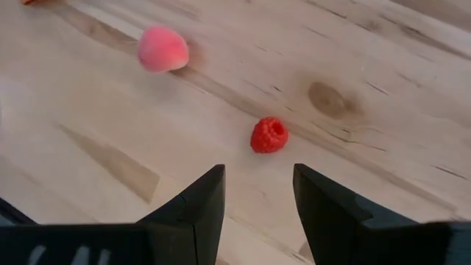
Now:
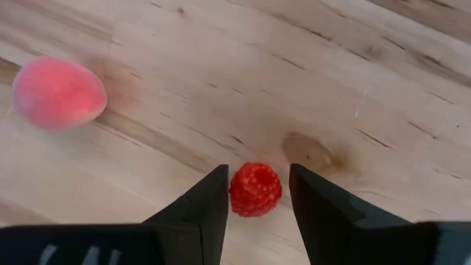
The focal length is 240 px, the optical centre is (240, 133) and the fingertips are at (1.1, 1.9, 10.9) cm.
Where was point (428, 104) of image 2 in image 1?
[413, 61]
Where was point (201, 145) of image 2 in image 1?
[250, 92]
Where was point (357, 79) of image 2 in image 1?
[362, 44]
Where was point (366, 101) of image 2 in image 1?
[369, 60]
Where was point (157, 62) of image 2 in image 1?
[227, 34]
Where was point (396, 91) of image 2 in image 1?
[390, 52]
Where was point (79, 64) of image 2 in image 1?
[176, 32]
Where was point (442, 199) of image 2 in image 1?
[426, 134]
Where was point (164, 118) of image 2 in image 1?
[226, 72]
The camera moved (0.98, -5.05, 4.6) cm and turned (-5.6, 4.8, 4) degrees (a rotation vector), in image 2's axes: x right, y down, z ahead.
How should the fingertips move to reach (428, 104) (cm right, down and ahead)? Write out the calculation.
Match in image 1: (413, 61)
Lens distortion: small
Corrected for the turn = (413, 61) rotated by (5.6, -4.8, -4) degrees = (384, 28)
Parallax in y = 28 − 104 = -76 px
Pixels from centre = 28 − 133 = -105 px
Depth = (focal length × move down − pixels from centre × move ahead) / parallax = (240 × (-5.05) − (-105) × 4.6) / (-76) = (-1212 − (-483)) / (-76) = -729 / (-76) = 9.6 cm
Right of the camera = (x − centre x) × depth / focal length = (428 − 240) × 9.6 / 240 = 7.5 cm
Down from the camera = (y − centre y) × depth / focal length = (104 − 133) × 9.6 / 240 = -1.2 cm
Offset = (right, down, depth) − fingertips = (7.5, -1.2, 9.6) − (1.1, 1.9, 10.9) = (6.4, -3.1, -1.3) cm
Between the fingers? no
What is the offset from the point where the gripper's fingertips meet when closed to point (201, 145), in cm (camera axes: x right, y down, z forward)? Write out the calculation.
Match in image 1: (250, 92)
Lens distortion: small
Corrected for the turn = (250, 92) rotated by (5.6, -4.8, -4) degrees = (226, 67)
Parallax in y = 67 − 145 = -78 px
Pixels from centre = 67 − 133 = -66 px
Depth = (focal length × move down − pixels from centre × move ahead) / parallax = (240 × (-5.05) − (-66) × 4.6) / (-78) = (-1212 − (-303.6)) / (-78) = -908.4 / (-78) = 11.6 cm
Right of the camera = (x − centre x) × depth / focal length = (201 − 240) × 11.6 / 240 = -1.9 cm
Down from the camera = (y − centre y) × depth / focal length = (145 − 133) × 11.6 / 240 = 0.6 cm
Offset = (right, down, depth) − fingertips = (-1.9, 0.6, 11.6) − (1.1, 1.9, 10.9) = (-3.0, -1.3, 0.7) cm
Between the fingers? maybe
